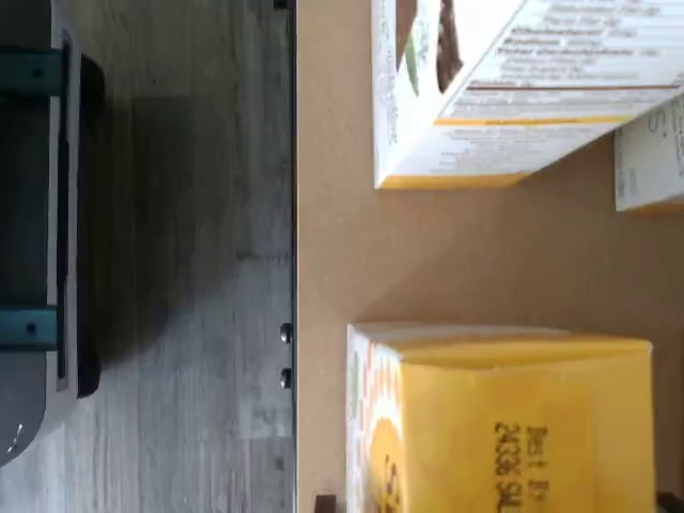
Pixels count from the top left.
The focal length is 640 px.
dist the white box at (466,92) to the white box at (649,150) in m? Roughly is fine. 0.12 m
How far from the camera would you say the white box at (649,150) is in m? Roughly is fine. 0.22 m
